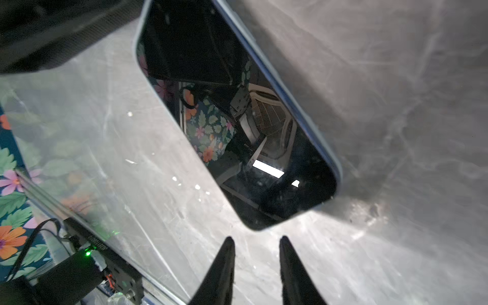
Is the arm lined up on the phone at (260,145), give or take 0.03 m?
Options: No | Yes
No
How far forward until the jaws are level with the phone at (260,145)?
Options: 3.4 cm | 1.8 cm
3.4 cm
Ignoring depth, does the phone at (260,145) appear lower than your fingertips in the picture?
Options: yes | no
no
